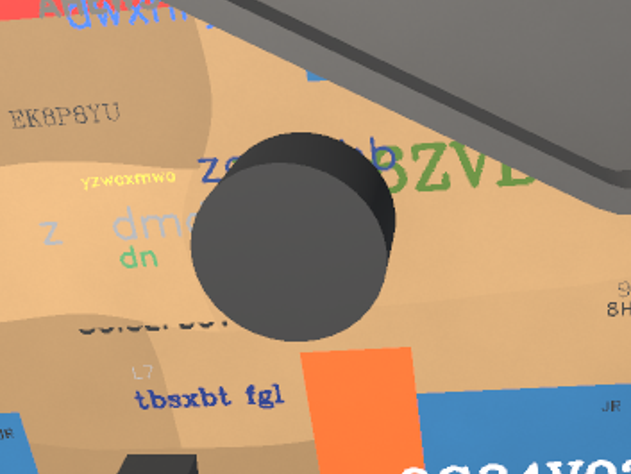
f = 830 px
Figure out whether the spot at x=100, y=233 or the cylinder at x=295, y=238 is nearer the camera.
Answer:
The cylinder at x=295, y=238.
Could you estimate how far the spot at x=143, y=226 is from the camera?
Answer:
19.8 centimetres.
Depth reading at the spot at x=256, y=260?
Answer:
17.3 centimetres.
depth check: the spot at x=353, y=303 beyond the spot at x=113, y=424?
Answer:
No.
